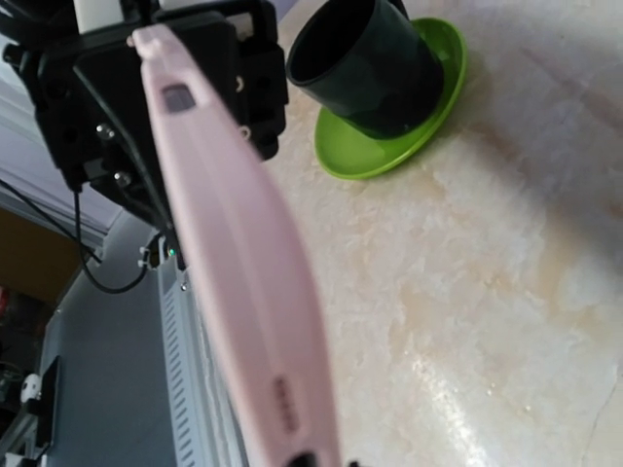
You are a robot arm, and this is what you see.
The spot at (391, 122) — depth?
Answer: Roughly 34.9cm
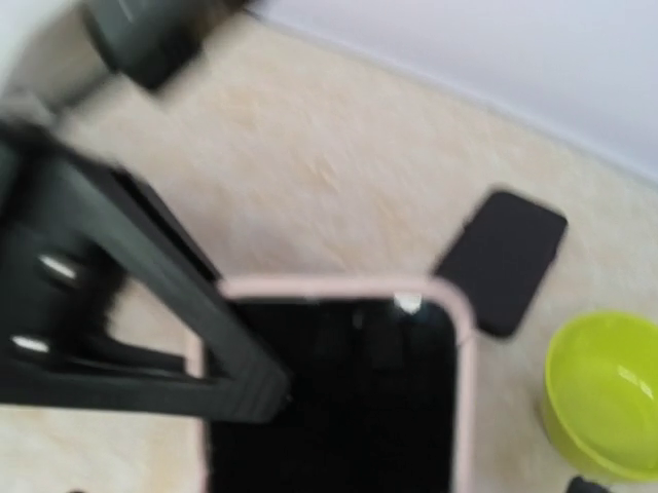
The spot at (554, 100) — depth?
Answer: Roughly 53.6cm
